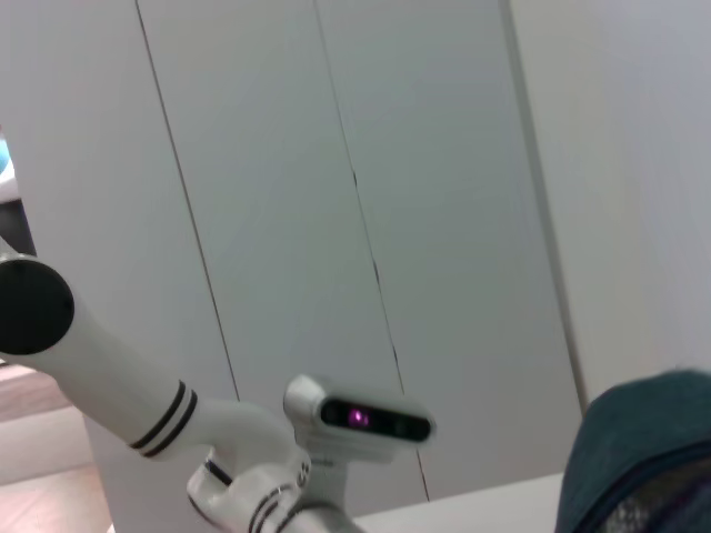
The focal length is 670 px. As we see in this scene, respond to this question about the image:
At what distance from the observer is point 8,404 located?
4489mm

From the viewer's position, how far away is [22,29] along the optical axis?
1.512 m

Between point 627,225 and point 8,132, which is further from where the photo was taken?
point 8,132

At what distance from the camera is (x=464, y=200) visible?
4.837 ft

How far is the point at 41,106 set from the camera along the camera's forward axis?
1.525 meters

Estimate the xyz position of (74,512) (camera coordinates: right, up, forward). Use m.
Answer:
(-1.255, -1.059, 2.958)

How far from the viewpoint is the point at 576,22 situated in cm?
108.3

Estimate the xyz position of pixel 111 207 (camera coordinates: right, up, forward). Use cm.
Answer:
(-57.0, 14.2, 153.5)

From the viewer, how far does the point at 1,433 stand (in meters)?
4.193

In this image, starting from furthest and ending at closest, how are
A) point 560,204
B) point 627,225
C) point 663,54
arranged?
1. point 560,204
2. point 627,225
3. point 663,54

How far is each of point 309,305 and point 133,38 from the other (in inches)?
27.79

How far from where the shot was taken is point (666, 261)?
0.913 metres

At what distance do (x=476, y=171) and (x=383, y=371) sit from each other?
0.491 m

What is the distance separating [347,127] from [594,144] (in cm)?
56.3

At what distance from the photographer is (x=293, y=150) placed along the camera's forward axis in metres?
1.493

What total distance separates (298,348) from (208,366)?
0.703 ft

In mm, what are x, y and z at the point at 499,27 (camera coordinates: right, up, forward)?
(287, 512, 1429)

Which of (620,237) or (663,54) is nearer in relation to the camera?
(663,54)

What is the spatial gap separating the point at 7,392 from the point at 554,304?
4.300 meters

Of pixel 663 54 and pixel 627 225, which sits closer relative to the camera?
pixel 663 54

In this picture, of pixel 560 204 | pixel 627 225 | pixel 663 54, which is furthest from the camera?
pixel 560 204

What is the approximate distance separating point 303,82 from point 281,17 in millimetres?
145

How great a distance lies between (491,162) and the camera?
4.794 feet
